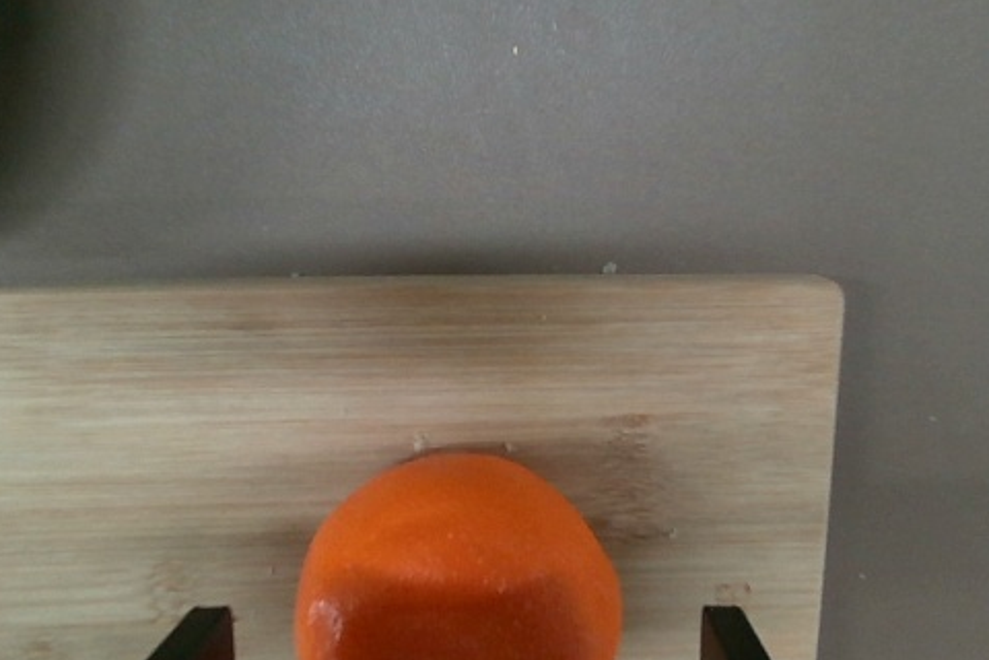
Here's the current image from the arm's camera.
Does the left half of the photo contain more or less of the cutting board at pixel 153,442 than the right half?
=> more
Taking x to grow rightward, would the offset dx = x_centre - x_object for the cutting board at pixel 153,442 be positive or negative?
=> positive
